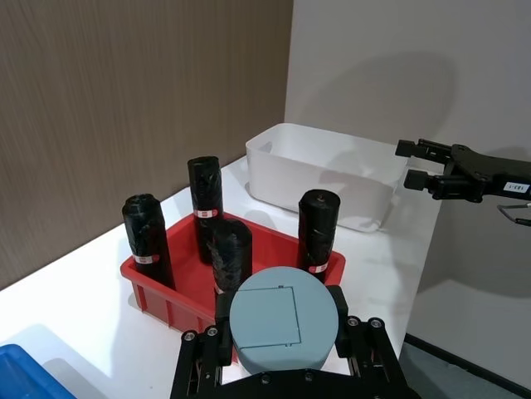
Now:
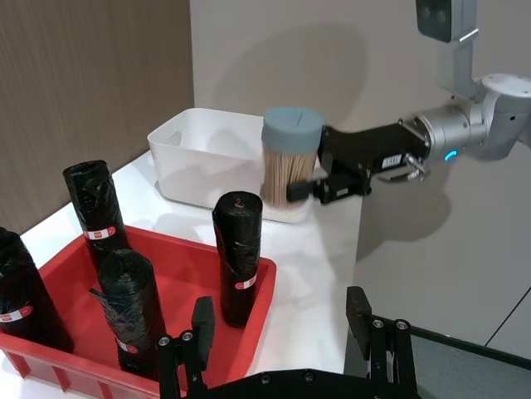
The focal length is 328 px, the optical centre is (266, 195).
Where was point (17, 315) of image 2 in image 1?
[149, 259]
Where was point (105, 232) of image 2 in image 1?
[210, 213]
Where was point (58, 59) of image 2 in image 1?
[186, 78]
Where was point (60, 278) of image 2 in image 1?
[175, 243]
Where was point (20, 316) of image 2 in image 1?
[151, 261]
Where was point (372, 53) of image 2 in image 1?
[462, 80]
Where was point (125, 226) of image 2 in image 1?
[224, 212]
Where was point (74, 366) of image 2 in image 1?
[183, 302]
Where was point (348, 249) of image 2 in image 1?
[415, 261]
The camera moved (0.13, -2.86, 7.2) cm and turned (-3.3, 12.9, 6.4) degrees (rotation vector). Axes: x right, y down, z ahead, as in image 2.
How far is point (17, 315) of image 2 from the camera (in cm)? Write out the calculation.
In image 1: (149, 259)
Lens distortion: small
Without the rotation = (149, 259) rotated by (3.3, -12.9, -6.4) degrees = (67, 264)
Parallax in y = 264 - 315 = -51 px
Pixels from centre = 264 - 195 = 69 px
Depth = (focal length × move down - pixels from centre × move ahead) / parallax = (328 × (-2.86) - 69 × 7.2) / (-51) = (-938.08 - 496.8) / (-51) = -1434.88 / (-51) = 28.1 cm
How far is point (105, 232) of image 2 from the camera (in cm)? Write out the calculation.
In image 1: (210, 213)
Lens distortion: small
Without the rotation = (210, 213) rotated by (3.3, -12.9, -6.4) degrees = (131, 205)
Parallax in y = 205 - 232 = -27 px
Pixels from centre = 205 - 195 = 10 px
Depth = (focal length × move down - pixels from centre × move ahead) / parallax = (328 × (-2.86) - 10 × 7.2) / (-27) = (-938.08 - 72) / (-27) = -1010.08 / (-27) = 37.4 cm
